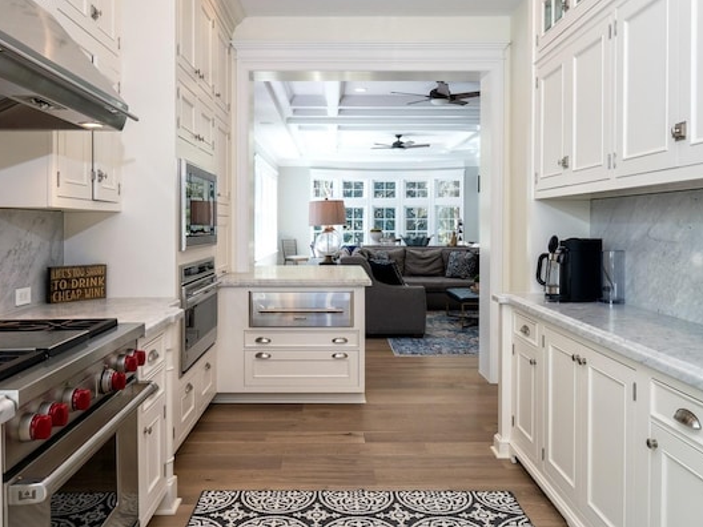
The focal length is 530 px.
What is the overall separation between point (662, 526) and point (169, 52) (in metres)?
2.77

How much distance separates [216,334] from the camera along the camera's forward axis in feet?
11.9

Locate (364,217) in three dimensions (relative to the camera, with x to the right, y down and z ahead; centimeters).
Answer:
(29, -106, 1222)

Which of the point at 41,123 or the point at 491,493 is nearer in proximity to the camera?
the point at 41,123

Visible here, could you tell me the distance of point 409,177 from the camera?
39.7 feet

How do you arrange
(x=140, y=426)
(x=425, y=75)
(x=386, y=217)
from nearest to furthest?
(x=140, y=426)
(x=425, y=75)
(x=386, y=217)

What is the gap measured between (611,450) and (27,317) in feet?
7.18

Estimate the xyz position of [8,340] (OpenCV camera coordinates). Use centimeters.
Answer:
(-101, 23, 158)

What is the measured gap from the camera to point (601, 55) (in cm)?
217

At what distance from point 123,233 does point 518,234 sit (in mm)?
2788

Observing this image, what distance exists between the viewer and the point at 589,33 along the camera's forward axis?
7.42 feet

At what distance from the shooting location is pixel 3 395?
117 centimetres

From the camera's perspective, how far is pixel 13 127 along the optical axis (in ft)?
6.38

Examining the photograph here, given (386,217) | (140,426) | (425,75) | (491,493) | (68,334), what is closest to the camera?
(68,334)

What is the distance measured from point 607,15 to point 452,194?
10.00 metres

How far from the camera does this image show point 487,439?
3185mm

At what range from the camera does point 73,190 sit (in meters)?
2.14

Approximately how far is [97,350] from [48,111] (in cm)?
79

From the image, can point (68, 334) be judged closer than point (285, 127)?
Yes

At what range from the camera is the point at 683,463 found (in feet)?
4.70

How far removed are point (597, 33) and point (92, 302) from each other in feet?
8.27

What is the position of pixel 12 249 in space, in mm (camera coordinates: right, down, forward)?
(-1427, -60, 2234)

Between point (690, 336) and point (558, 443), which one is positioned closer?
point (690, 336)
